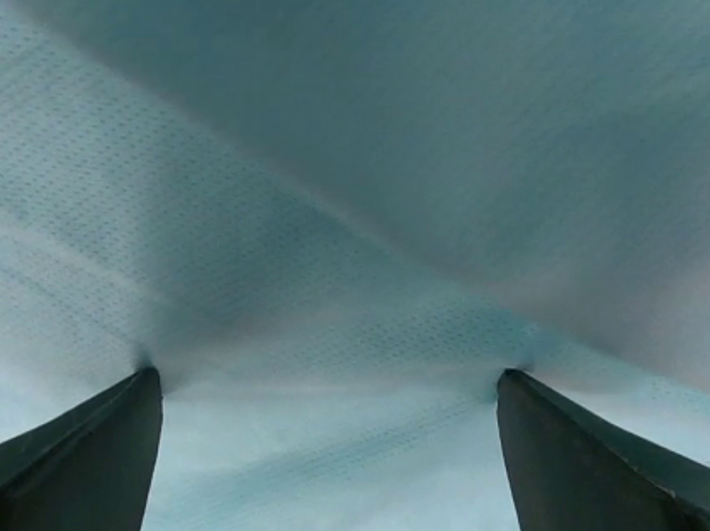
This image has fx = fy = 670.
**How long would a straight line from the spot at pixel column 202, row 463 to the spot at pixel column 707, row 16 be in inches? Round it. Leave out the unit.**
6

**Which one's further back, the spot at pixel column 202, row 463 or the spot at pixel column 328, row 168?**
spot at pixel column 202, row 463

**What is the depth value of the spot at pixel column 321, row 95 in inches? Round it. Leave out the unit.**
4

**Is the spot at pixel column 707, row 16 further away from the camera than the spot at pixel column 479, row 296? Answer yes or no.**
no

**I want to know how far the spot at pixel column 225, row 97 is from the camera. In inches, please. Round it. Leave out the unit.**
4

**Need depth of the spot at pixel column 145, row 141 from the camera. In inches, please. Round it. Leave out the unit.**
4

